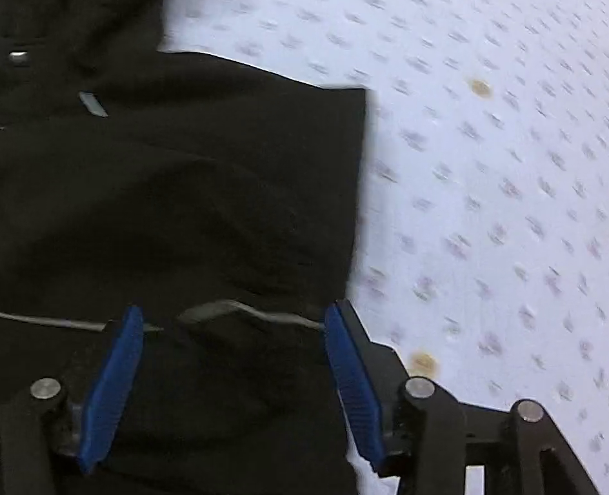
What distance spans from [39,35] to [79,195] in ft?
0.647

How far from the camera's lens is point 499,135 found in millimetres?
286

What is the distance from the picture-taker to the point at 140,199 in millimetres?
186

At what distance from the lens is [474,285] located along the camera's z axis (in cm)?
24.1

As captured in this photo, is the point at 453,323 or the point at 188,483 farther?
the point at 453,323

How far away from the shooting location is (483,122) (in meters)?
0.288

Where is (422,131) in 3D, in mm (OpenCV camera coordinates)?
(91, -84, 278)

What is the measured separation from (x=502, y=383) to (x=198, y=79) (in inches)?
11.09

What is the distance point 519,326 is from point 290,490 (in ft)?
0.579

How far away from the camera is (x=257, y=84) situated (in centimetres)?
23.9

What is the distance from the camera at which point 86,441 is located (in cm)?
6.1

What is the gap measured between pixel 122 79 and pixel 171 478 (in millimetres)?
250

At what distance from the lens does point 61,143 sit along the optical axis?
18.9 cm

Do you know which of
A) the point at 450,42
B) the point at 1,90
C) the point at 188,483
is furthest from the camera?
the point at 450,42

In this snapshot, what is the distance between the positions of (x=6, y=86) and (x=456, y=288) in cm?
36.1

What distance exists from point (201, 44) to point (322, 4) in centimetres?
12.3

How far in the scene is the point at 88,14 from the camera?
0.824 ft

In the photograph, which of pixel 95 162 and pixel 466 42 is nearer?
pixel 95 162

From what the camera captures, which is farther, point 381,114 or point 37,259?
point 381,114

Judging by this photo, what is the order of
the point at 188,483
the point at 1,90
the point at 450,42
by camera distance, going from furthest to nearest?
1. the point at 450,42
2. the point at 1,90
3. the point at 188,483

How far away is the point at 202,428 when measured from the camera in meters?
0.163

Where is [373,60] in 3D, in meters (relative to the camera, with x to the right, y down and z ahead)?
(0.064, -0.153, 0.300)

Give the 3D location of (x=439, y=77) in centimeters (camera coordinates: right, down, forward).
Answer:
(12.1, -13.9, 30.0)
